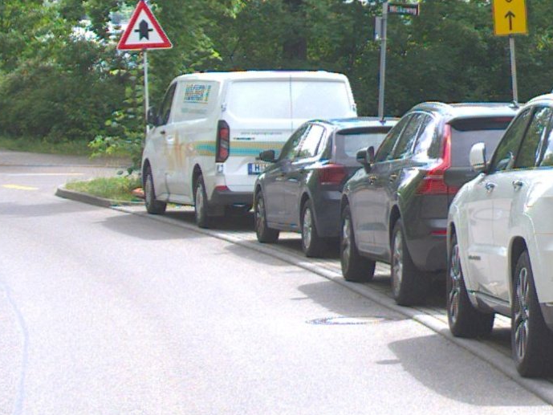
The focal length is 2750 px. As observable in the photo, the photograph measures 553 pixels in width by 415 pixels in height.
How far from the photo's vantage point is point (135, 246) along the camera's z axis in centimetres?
3280

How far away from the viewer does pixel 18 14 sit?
7169 cm

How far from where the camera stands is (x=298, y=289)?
25532mm

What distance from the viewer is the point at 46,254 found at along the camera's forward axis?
105ft

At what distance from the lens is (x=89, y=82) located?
5979cm

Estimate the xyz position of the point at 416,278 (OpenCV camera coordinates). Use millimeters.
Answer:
(1135, 576, 22306)

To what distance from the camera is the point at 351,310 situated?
22.9m

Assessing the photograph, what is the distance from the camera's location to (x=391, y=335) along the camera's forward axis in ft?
66.3

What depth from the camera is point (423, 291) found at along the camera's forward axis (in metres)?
22.4

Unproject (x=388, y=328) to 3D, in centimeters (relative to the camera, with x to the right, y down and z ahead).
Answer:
(86, 92, 2100)

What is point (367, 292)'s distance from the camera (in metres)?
24.7
